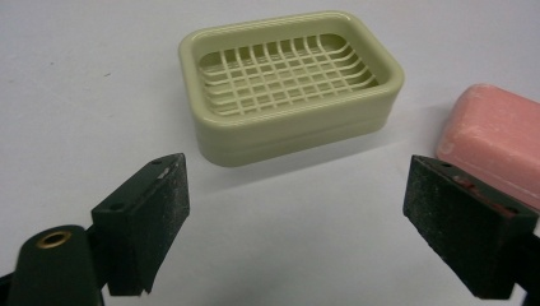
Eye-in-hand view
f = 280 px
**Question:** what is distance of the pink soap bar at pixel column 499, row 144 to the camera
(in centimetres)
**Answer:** 13.7 cm

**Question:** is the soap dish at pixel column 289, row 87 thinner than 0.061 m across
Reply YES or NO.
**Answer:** NO

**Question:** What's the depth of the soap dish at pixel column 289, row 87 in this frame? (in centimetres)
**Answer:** 16.9 cm

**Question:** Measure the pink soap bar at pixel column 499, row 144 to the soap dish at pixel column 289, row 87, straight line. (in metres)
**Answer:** 0.113 m

